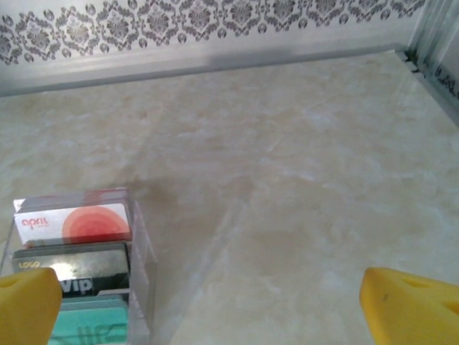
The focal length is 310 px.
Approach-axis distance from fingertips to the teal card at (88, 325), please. Approx. 7.0cm.
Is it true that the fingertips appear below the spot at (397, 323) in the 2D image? No.
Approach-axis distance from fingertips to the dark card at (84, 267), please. Approx. 10.0cm.
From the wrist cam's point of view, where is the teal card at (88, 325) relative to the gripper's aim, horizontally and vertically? 8.1cm to the left, 11.2cm down.
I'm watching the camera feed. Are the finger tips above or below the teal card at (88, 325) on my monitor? Above.
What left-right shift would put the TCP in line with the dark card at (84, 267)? 9.1cm to the left.
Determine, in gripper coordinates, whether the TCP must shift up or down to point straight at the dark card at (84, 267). Down.
